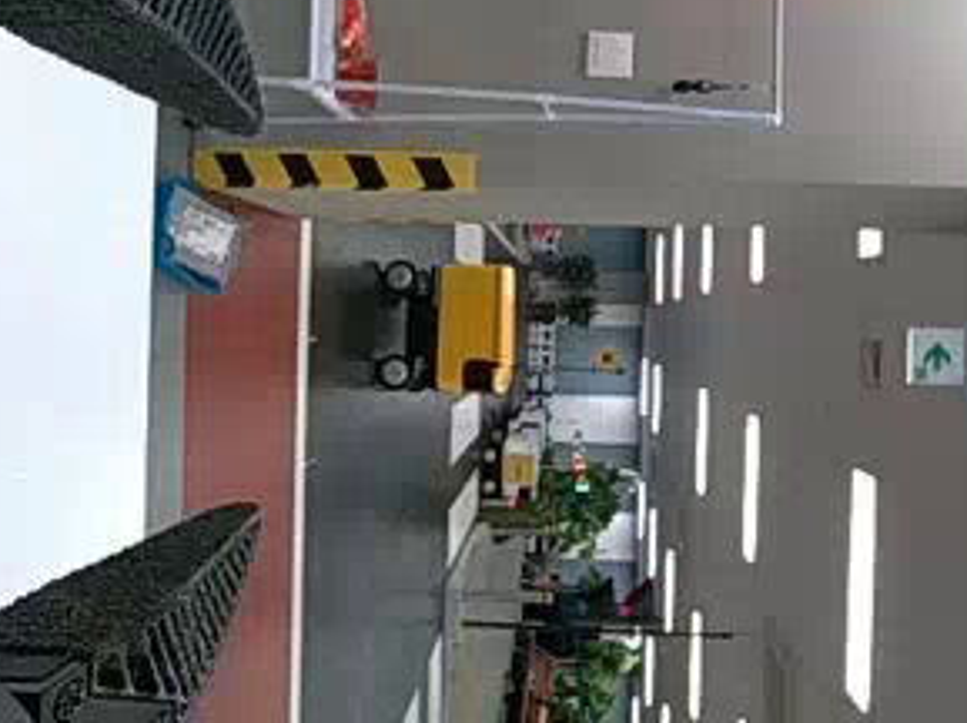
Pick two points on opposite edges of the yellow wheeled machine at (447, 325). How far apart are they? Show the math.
Physical size: about 69.7 cm
Opposite edges: (445, 389), (449, 265)
Size in the image = sqrt((449 - 445)^2 + (389 - 265)^2) = 124 px
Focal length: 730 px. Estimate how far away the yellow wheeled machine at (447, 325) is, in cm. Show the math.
Distance = focal length * physical size / size in the image = 730 * 69.7 / 124 = 410.3 cm
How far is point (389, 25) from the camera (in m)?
2.034
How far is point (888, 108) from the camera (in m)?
1.954
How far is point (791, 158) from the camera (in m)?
1.966
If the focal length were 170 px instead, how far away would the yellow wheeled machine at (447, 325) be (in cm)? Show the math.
Distance = focal length * physical size / size in the image = 170 * 69.7 / 124 = 95.6 cm
